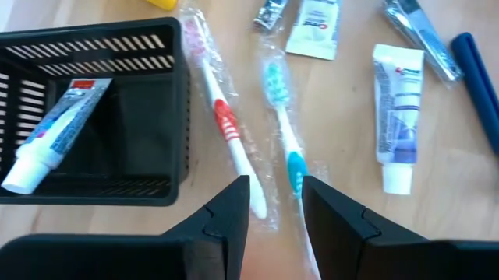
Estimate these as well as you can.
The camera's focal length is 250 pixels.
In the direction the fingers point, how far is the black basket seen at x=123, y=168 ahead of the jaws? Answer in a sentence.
Along the tool axis, the black basket seen at x=123, y=168 sits beyond the tool tip by 3.4 inches.

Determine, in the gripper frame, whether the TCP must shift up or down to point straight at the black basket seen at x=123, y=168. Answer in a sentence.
In the gripper frame, the vertical direction toward the black basket seen at x=123, y=168 is down.

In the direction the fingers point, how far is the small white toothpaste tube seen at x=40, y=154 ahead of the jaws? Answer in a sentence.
Along the tool axis, the small white toothpaste tube seen at x=40, y=154 sits beyond the tool tip by 2.0 inches.

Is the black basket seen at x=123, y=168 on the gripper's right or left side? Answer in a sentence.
Relative to the gripper, the black basket seen at x=123, y=168 is on the left.

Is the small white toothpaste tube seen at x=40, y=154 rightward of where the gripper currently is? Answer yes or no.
no

